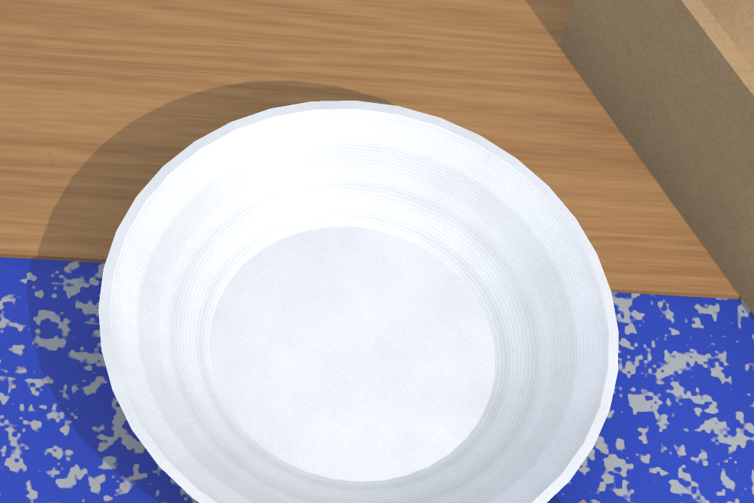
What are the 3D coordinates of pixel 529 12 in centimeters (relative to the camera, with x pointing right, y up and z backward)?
(5.0, 7.8, -86.8)

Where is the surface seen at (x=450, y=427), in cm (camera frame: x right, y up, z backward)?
(2.2, -5.2, -78.3)

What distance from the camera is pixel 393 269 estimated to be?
0.807 meters

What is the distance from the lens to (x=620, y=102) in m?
0.842

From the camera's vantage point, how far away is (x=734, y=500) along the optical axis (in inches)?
31.14

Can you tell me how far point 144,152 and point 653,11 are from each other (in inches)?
6.35

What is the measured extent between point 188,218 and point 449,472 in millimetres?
109

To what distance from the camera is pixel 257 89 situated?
83.8 cm

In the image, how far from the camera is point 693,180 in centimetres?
82.1

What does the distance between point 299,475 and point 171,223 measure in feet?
0.280

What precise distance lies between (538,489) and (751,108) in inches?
5.02

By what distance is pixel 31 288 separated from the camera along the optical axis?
2.602 feet

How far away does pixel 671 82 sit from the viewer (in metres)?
0.809

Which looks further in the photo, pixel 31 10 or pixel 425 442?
pixel 31 10

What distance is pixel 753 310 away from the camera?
0.821 metres

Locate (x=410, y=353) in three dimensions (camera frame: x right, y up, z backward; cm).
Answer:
(1.0, -3.0, -79.3)

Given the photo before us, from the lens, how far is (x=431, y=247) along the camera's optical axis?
812 mm

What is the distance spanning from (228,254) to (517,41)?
5.12 inches

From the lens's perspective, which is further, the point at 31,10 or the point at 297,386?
the point at 31,10

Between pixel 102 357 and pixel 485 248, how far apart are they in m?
0.121
